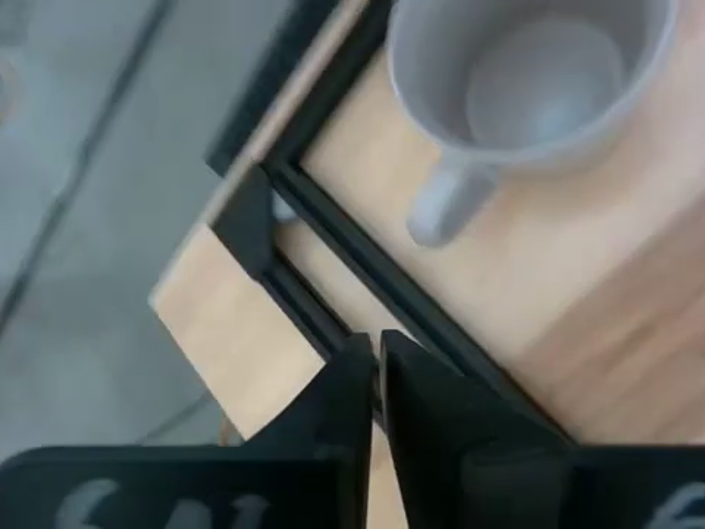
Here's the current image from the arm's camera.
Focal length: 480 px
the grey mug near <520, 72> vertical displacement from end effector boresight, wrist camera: 6.8 cm up.
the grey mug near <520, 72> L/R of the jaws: Right.
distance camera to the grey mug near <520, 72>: 26.4 cm.
